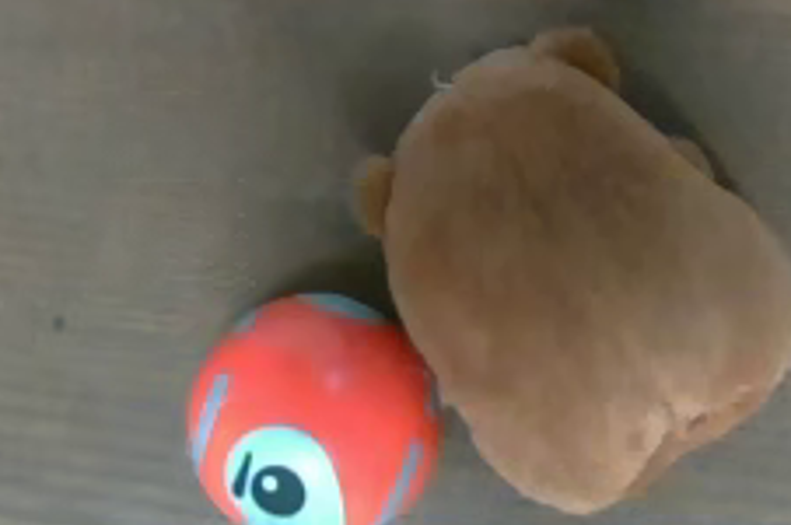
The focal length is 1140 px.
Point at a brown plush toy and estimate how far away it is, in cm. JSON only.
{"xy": [593, 285], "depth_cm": 22.6}
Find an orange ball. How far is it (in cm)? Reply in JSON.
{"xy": [313, 411], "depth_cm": 24.5}
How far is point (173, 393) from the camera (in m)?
0.30
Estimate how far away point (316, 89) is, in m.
0.32
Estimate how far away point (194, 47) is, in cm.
32.0
